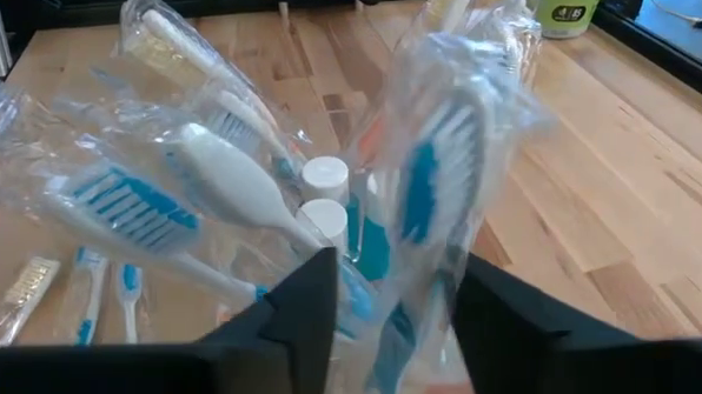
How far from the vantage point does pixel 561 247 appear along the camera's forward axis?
267 millimetres

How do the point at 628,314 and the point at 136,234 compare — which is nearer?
the point at 136,234

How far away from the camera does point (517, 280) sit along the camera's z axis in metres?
0.08

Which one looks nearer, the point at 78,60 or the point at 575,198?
the point at 575,198

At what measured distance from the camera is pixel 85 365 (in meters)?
0.04

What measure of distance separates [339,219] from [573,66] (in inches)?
16.36

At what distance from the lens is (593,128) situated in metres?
0.36

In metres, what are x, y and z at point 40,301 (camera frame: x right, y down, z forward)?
(-0.191, 0.065, 0.238)

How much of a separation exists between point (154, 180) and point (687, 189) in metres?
0.39

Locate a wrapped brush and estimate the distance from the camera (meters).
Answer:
(429, 206), 0.087 meters

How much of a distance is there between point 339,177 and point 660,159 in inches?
12.69

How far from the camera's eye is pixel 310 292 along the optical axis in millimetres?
75

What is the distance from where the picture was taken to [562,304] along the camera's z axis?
0.07 metres

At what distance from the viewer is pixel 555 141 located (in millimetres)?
346

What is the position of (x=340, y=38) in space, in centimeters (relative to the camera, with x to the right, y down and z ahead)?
(-1.2, -19.8, 47.2)

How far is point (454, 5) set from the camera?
0.18 m

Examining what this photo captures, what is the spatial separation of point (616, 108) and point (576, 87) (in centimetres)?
4.7

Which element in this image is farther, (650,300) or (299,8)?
(299,8)
